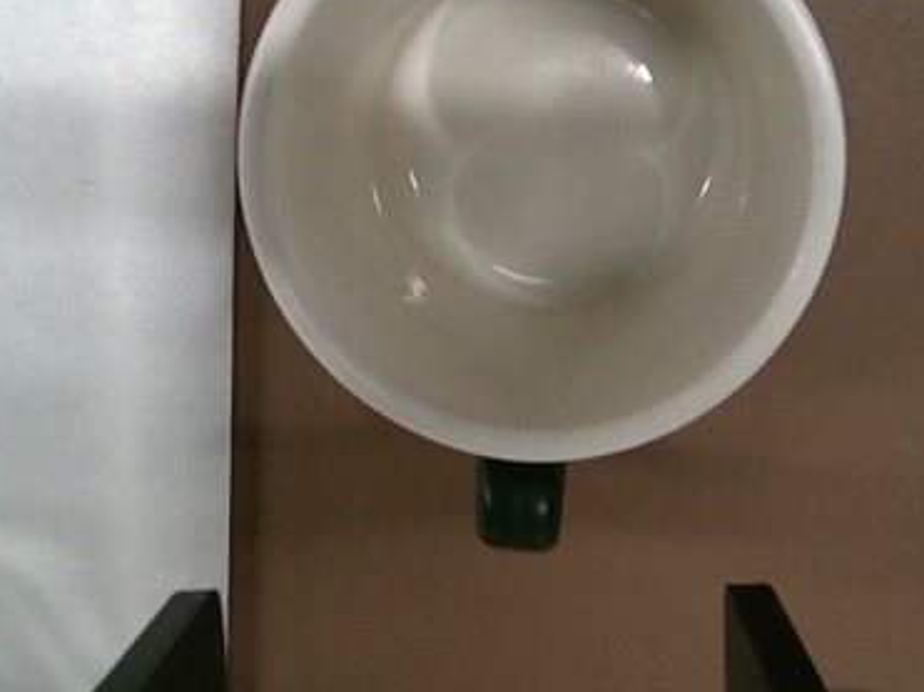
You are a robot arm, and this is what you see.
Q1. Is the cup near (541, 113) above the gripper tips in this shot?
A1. Yes.

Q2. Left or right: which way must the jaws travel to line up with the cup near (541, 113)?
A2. The answer is right.

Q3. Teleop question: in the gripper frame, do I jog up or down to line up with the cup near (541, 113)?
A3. Move up.

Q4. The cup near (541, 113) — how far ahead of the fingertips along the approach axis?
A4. The cup near (541, 113) is 7.8 cm ahead.

